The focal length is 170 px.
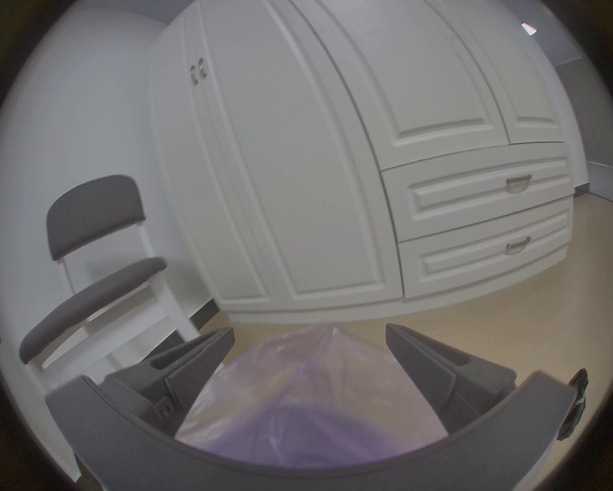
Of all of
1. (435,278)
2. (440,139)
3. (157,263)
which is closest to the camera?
(157,263)

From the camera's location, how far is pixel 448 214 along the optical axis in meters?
0.323

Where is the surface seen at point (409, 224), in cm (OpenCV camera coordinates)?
(25.6, -5.3, 36.5)

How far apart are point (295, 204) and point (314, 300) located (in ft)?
1.032

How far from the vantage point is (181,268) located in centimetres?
73.8

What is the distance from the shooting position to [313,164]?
0.387 m

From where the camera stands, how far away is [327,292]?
514 mm

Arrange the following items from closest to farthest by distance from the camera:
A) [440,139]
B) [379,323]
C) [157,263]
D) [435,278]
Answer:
1. [157,263]
2. [440,139]
3. [435,278]
4. [379,323]

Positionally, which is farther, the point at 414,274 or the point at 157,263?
the point at 414,274

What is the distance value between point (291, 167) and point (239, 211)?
0.217 metres

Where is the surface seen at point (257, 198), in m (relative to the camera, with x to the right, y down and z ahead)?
(-0.141, -0.140, 0.463)

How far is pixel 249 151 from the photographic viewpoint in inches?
16.46

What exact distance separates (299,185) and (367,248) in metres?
0.243

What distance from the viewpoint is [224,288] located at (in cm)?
66.3

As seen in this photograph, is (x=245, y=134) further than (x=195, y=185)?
No

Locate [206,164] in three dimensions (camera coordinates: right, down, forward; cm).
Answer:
(-33.4, -27.5, 47.1)

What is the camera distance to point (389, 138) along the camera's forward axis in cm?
31.3

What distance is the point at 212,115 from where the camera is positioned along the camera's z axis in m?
0.403

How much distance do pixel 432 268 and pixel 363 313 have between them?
25.8 cm

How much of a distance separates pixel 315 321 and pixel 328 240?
327 mm

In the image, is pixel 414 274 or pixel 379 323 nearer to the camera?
pixel 414 274

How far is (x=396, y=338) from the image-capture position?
0.077 meters

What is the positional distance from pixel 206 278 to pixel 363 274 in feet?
2.190
